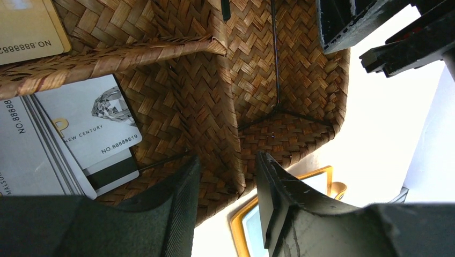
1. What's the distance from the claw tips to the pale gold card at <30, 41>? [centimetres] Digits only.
12.7
